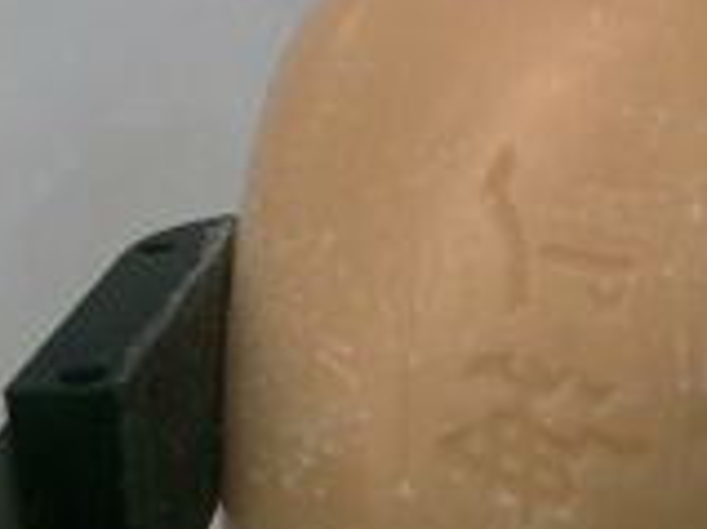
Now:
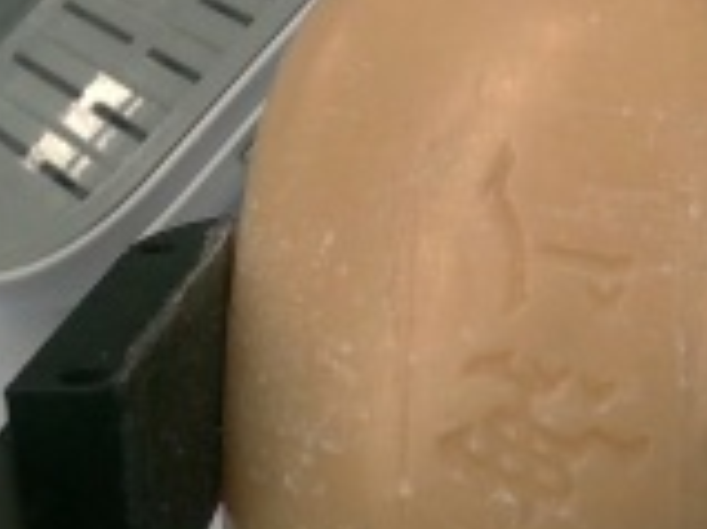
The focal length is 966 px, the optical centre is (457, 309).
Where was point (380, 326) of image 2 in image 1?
moved
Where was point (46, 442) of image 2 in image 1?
on the gripper
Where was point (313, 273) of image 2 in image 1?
moved
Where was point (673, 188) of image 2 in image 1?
moved
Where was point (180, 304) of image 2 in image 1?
on the gripper
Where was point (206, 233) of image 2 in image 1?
on the gripper
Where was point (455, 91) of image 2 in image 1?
moved
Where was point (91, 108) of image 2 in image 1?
out of view
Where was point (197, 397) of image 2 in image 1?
on the gripper
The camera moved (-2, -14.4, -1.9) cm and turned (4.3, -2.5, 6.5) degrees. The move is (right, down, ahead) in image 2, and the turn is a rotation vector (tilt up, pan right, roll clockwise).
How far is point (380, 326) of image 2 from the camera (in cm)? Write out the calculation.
In image 1: it moved, so can't triangulate
Depth ≈ 8.4 cm
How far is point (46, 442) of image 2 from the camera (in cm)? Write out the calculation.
In image 1: it moves with the camera, so can't triangulate
Depth ≈ 7.3 cm
